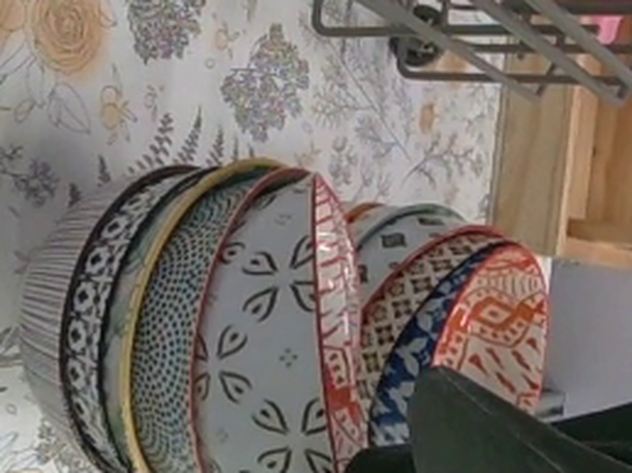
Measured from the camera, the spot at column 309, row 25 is 50.4 cm away.
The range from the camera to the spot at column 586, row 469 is 8.1 cm.
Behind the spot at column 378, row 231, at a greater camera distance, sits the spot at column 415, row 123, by 18.9 cm.
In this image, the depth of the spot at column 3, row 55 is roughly 33.0 cm.
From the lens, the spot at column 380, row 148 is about 58.7 cm away.
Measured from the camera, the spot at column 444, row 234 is 42.2 cm away.
